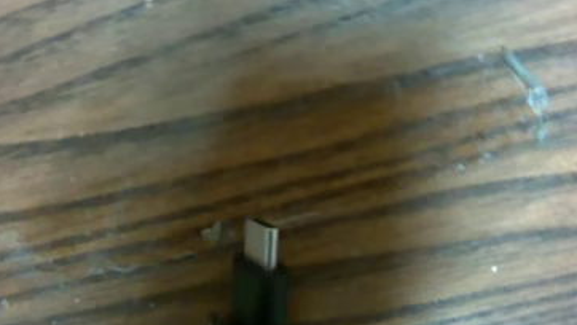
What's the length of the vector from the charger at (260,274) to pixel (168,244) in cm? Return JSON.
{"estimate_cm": 1.8}
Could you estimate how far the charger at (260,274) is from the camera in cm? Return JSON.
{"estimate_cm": 9.2}
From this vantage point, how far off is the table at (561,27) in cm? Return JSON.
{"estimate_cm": 8.8}
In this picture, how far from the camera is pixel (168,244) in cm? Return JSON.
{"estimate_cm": 9.5}
